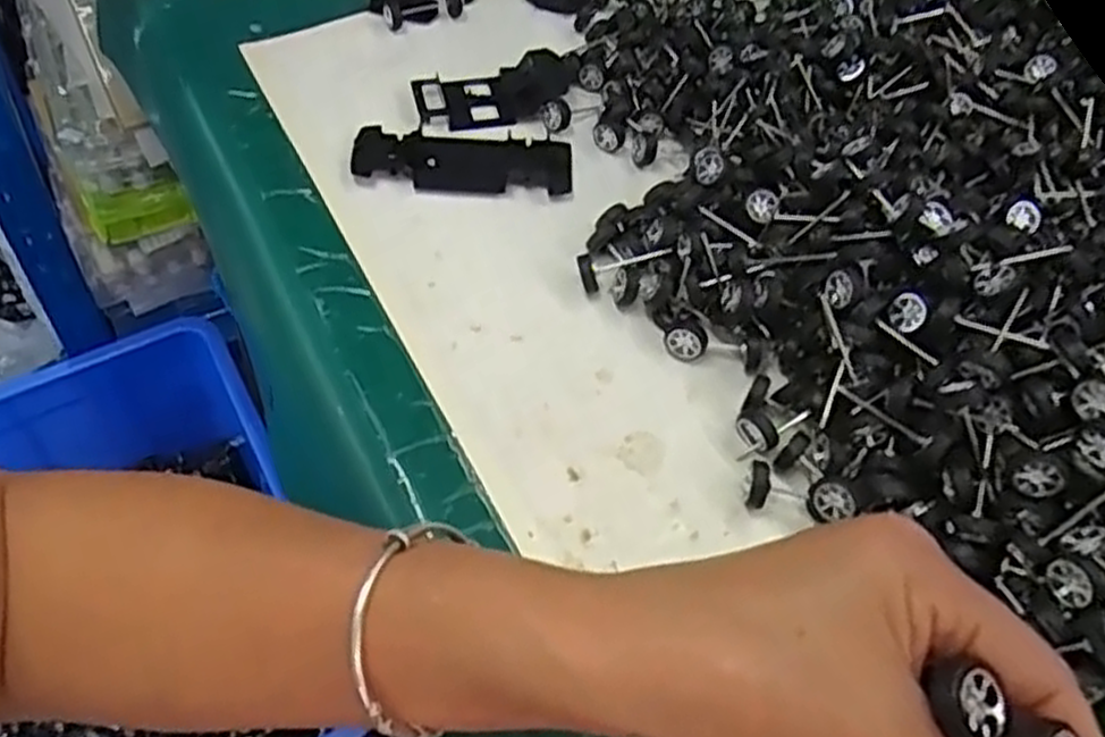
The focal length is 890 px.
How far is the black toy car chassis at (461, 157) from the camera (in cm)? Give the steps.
Opposite edges: (349, 158), (573, 176)
True span ≈ 13.0 cm
Span in the image = √((573 − 349)² + (176 − 158)²) = 225 px
Distance = focal length × true span ÷ span in the image = 890 × 13.0 ÷ 225 = 51.4 cm
